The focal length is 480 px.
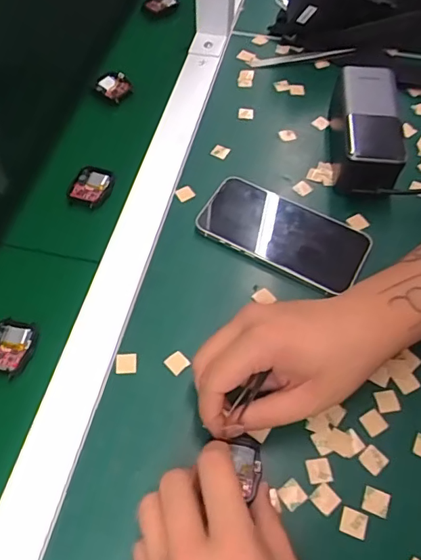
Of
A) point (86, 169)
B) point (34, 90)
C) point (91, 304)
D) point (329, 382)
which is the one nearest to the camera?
point (329, 382)

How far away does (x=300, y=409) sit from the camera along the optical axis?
0.311 m

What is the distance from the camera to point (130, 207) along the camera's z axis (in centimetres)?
69.1

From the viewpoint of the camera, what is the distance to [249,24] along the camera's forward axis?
0.629m

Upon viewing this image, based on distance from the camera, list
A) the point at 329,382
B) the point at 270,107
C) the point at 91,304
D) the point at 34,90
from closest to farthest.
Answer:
the point at 329,382 < the point at 270,107 < the point at 91,304 < the point at 34,90

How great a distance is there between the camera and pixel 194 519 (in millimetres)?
261

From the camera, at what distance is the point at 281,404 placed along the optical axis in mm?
312

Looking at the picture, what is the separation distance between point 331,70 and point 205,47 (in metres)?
0.153

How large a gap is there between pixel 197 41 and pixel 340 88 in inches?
7.62

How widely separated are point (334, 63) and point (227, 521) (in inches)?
20.24

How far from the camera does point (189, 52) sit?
1.887 feet

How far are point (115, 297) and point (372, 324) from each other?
48.0 cm

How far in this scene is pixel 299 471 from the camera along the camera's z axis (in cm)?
33.9

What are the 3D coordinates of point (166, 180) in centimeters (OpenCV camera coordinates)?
(-6.4, -14.2, 67.5)

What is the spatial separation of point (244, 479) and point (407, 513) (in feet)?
0.361

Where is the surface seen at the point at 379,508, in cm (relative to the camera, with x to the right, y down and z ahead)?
(11.2, 15.2, 32.9)

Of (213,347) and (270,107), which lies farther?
(270,107)

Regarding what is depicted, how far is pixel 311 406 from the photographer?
0.310 metres

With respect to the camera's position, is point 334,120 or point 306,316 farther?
point 334,120

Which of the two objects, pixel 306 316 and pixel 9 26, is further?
pixel 9 26

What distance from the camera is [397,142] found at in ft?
1.416

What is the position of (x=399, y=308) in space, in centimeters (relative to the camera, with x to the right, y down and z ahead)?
(12.5, 1.9, 32.7)

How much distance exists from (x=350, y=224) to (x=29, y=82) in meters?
0.662
